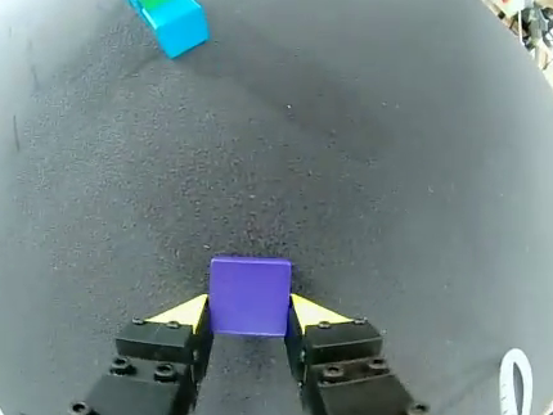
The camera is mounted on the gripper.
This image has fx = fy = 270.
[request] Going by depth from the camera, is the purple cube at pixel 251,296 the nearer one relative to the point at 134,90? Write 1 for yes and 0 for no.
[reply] 1
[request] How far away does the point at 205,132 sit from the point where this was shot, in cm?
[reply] About 14.0 centimetres
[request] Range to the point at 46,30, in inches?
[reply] About 6.1 inches
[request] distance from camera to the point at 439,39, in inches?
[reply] About 6.4 inches
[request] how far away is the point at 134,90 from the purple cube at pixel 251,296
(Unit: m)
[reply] About 0.142 metres
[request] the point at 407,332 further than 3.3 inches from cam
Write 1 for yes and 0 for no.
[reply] 1
